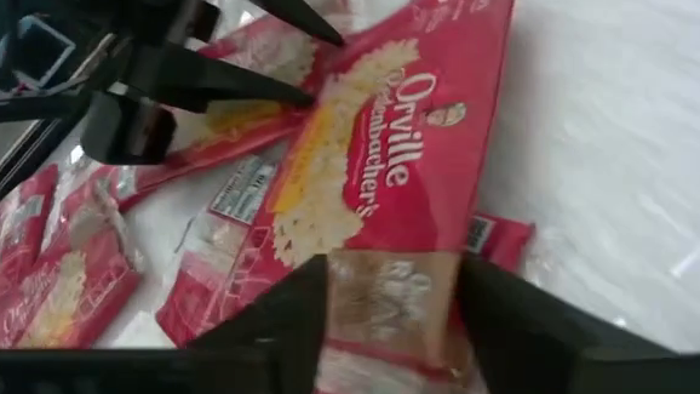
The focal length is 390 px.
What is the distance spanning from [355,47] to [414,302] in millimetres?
142

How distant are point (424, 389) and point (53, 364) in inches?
3.39

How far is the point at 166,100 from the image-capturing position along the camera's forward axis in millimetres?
205

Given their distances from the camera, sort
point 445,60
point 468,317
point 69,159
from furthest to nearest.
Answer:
point 69,159 → point 445,60 → point 468,317

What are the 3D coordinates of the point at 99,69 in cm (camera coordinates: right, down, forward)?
(-26.9, -13.6, 41.9)

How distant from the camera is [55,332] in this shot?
23.2cm

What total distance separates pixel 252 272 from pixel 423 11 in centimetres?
13.1

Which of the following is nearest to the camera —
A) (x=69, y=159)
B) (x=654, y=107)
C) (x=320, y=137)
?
(x=654, y=107)

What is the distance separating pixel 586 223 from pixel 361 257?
68 mm

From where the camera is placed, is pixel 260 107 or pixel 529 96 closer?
pixel 529 96

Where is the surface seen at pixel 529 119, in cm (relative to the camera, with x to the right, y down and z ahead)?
(6.5, -2.8, 14.0)

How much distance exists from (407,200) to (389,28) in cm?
10.3

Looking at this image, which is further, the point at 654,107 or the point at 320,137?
the point at 320,137

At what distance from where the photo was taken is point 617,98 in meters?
0.127

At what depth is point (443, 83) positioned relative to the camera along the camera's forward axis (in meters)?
0.137

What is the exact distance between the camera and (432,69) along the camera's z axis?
0.145 meters

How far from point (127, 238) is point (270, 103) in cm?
12.9

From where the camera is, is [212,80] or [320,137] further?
[212,80]

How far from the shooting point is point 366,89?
6.54 inches

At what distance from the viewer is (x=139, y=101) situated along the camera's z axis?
0.686 feet

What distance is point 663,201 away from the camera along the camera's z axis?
0.107m

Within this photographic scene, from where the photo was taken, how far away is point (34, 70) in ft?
6.208

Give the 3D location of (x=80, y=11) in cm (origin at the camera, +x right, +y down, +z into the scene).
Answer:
(-13.3, -9.1, 19.3)
